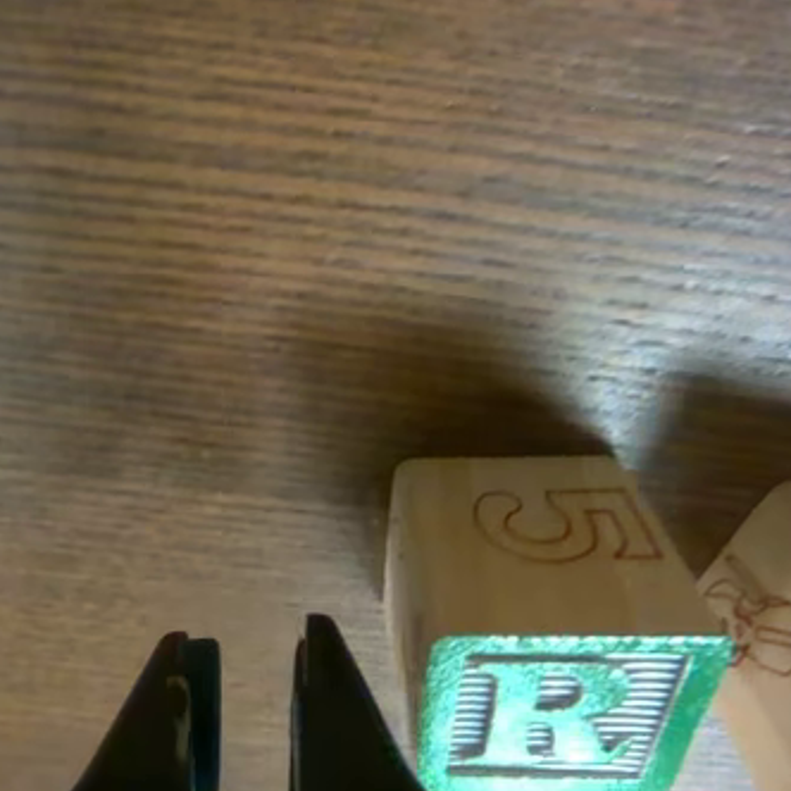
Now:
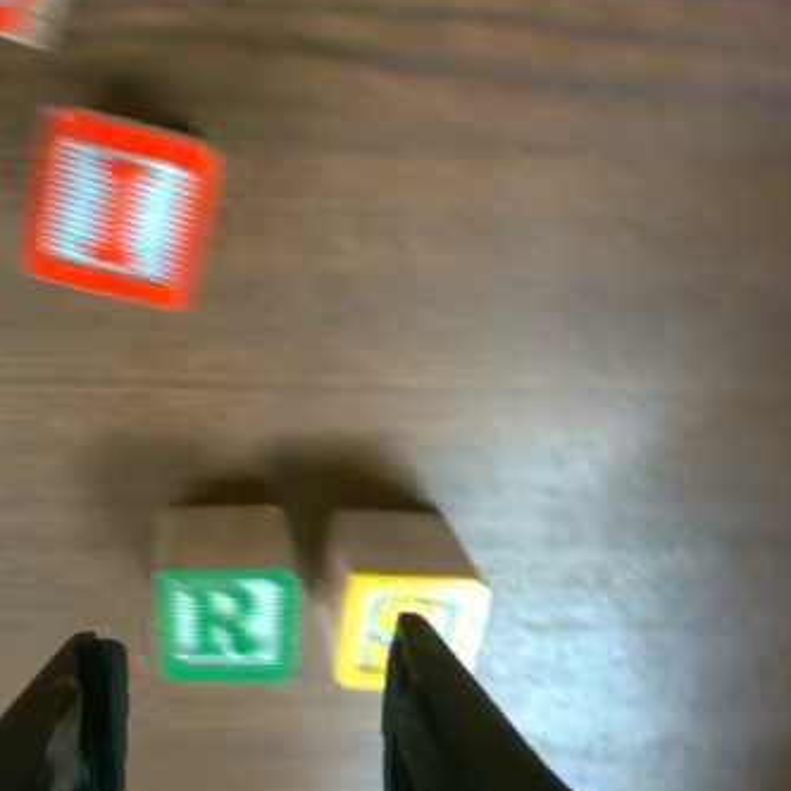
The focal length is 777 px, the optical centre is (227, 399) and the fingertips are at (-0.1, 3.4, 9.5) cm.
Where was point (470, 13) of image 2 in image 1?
out of view
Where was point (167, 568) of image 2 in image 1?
[453, 619]
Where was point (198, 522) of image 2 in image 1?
[472, 484]
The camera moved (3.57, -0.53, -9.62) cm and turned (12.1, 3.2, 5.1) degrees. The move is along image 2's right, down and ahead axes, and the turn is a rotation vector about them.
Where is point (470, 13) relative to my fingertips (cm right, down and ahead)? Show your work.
In image 1: out of view, so can't triangulate
Depth ~ 15.7 cm
Right of the camera = (x - centre x) * depth / focal length = (470 - 227) * 15.7 / 777 = 4.9 cm
Down from the camera = (y - centre y) * depth / focal length = (13 - 399) * 15.7 / 777 = -7.8 cm
Offset = (right, down, depth) - fingertips = (4.9, -7.8, 15.7) - (-0.1, 3.4, 9.5) = (5.0, -11.2, 6.2) cm
Is that point where the fingertips would close? no
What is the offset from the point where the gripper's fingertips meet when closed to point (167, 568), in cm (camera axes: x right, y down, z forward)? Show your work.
In image 1: (453, 619)
Lens distortion: small
Corrected for the turn = (453, 619) rotated by (-12.1, -3.2, -5.1) degrees = (451, 784)
Disparity in x = 451 - 167 = 284 px
Pixels from centre = 451 - 227 = 224 px
Depth = (focal length * move right - pixels from centre * move ahead) / disparity = (777 * 3.57 - 224 * (-9.62)) / 284 = (2773.89 - (-2154.88)) / 284 = 4928.77 / 284 = 17.4 cm
Right of the camera = (x - centre x) * depth / focal length = (167 - 227) * 17.4 / 777 = -1.3 cm
Down from the camera = (y - centre y) * depth / focal length = (568 - 399) * 17.4 / 777 = 3.8 cm
Offset = (right, down, depth) - fingertips = (-1.3, 3.8, 17.4) - (-0.1, 3.4, 9.5) = (-1.2, 0.4, 7.9) cm
Is that point where the fingertips would close? no
